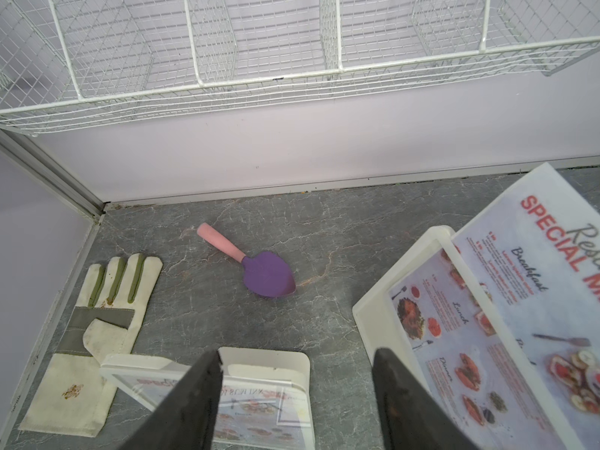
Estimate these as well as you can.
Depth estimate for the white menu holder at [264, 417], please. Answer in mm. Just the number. 226
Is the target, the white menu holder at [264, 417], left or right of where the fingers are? left
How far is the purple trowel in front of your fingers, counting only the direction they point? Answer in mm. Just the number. 283
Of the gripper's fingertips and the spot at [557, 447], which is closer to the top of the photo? the gripper's fingertips
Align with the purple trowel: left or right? left
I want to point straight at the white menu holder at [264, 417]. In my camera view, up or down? down
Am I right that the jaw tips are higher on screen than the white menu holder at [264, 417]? yes
